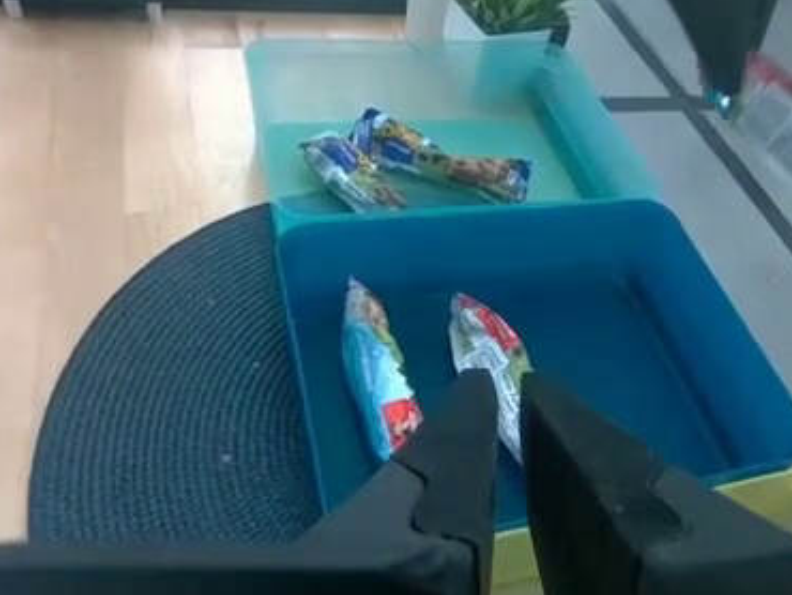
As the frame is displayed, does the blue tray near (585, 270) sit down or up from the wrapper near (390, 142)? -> down
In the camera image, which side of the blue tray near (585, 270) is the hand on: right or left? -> left
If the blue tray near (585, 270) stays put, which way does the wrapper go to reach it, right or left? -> right
